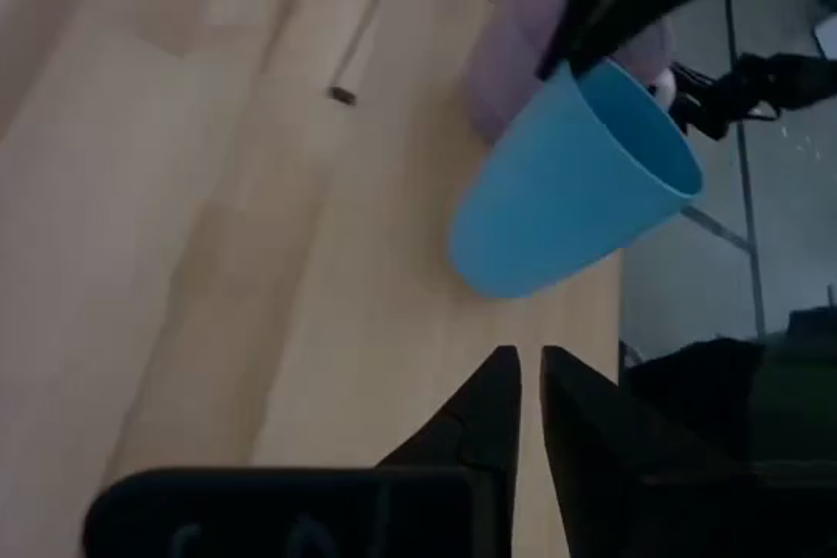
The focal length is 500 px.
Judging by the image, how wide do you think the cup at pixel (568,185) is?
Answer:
About 7.1 centimeters across.
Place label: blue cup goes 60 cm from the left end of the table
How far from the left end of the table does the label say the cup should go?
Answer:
60 cm
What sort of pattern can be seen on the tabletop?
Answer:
It has light and darker brown bands of wood grain.
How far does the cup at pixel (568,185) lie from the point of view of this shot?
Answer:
Looks like 20.0 centimeters.
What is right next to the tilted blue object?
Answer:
A pinkish-purple cup-like container is just behind it.
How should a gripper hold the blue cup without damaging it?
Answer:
Gently, without squeezing too hard
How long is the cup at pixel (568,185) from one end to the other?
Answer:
My estimate is 12.7 centimeters.
